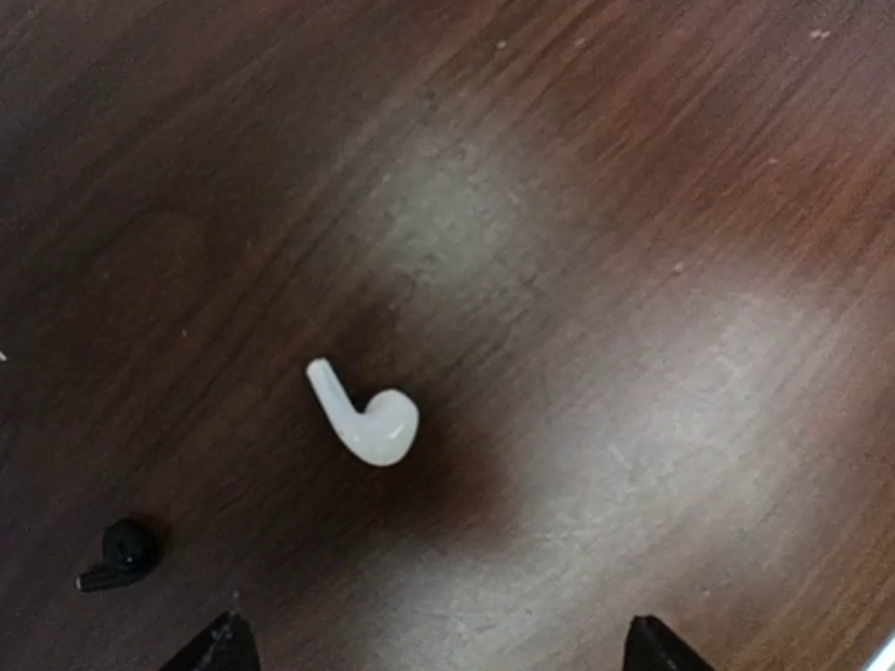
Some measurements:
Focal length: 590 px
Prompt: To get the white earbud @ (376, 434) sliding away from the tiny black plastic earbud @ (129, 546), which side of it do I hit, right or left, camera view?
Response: left

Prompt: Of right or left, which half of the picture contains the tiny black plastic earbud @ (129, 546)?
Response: left

